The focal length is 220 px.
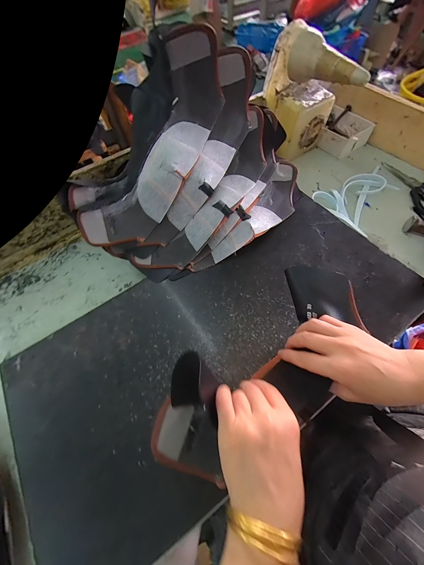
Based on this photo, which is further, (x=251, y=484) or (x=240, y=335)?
(x=240, y=335)

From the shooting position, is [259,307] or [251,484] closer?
[251,484]

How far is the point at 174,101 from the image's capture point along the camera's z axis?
290 mm

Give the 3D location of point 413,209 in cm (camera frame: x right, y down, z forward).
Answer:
(41.1, -15.0, 44.1)

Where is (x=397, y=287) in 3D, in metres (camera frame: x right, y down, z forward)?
(0.284, 0.008, 0.331)

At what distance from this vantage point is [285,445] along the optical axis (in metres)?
0.180

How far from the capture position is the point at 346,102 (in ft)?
1.762

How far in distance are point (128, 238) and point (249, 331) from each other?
9.47 inches

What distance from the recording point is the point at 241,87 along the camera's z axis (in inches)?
11.64

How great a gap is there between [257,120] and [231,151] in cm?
5.8

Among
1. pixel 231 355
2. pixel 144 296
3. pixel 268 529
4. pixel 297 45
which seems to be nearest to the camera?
pixel 268 529

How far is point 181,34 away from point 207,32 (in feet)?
0.091

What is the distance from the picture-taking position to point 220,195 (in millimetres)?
346

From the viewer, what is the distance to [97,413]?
277 mm

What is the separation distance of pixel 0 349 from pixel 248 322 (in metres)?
0.404

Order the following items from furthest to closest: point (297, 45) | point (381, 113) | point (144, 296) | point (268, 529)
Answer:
point (381, 113) > point (297, 45) > point (144, 296) > point (268, 529)

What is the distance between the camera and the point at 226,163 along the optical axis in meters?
0.342

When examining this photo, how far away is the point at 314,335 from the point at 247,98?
335 mm

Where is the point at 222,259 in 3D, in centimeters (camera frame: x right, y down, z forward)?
(1.8, -3.9, 37.0)

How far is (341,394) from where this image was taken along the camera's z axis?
0.768ft

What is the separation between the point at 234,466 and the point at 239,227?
30.9 centimetres

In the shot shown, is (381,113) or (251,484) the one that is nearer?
(251,484)

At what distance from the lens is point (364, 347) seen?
0.223 m
